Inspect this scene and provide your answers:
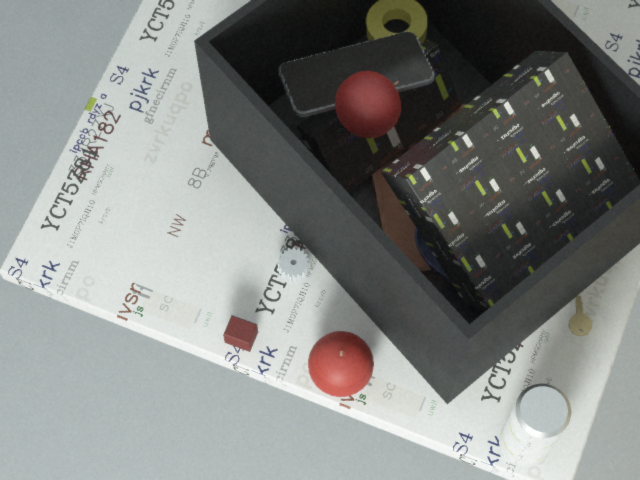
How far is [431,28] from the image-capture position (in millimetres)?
1605

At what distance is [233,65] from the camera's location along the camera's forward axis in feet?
4.68

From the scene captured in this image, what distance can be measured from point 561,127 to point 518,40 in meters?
0.16

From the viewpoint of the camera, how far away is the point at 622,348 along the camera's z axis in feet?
7.71

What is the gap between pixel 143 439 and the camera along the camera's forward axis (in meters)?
2.29

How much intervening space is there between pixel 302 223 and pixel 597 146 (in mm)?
317

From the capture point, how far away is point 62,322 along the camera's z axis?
7.764 feet

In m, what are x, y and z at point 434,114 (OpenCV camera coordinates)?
(0.127, -0.139, 1.527)

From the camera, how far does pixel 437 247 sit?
1343mm

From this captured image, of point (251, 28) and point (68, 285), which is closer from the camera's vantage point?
point (251, 28)

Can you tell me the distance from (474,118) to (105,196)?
0.45 metres

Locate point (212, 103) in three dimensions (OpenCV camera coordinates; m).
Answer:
(-0.113, -0.143, 1.444)

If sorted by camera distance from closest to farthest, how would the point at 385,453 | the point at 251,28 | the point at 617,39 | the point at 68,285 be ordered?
1. the point at 251,28
2. the point at 68,285
3. the point at 617,39
4. the point at 385,453

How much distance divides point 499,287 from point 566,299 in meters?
0.14

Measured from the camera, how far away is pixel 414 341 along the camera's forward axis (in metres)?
1.39

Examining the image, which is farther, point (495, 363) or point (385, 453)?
point (385, 453)

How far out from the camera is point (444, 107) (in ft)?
5.02
